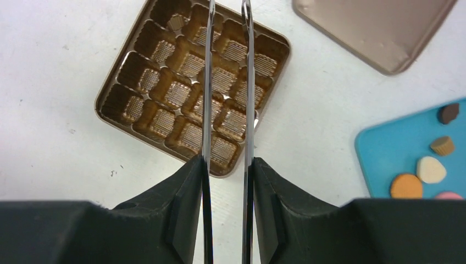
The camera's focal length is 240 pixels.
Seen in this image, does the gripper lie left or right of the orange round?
left
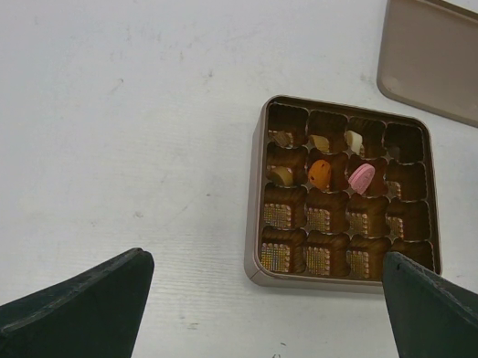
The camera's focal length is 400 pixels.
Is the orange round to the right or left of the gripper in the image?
right
